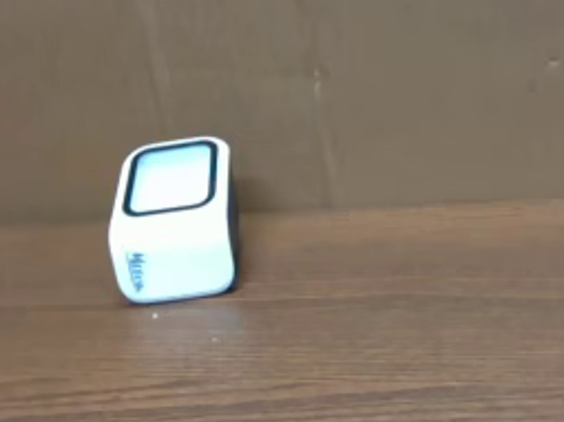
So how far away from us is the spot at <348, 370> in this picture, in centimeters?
42.3 cm
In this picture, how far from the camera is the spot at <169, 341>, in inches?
19.2 in
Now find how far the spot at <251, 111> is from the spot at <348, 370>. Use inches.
11.3 in
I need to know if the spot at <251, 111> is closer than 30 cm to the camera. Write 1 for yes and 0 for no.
0
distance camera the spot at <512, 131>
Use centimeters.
57.9 cm
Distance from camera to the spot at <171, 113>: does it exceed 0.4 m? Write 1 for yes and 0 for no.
1
